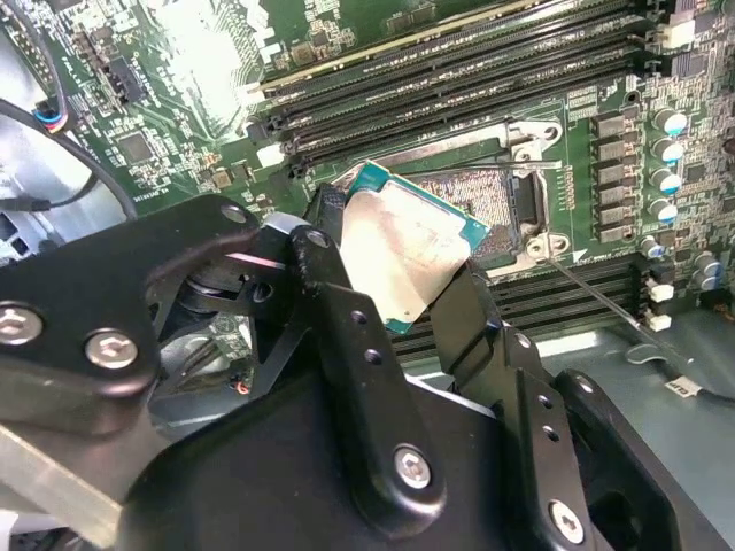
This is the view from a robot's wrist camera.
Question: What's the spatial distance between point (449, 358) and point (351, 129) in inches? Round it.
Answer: 4 inches

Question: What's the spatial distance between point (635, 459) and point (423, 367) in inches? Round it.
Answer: 7 inches

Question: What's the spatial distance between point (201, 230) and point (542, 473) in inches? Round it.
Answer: 3 inches

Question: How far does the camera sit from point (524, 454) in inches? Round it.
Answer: 3 inches

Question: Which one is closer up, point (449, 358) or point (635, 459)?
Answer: point (635, 459)

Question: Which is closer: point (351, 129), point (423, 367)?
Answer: point (351, 129)

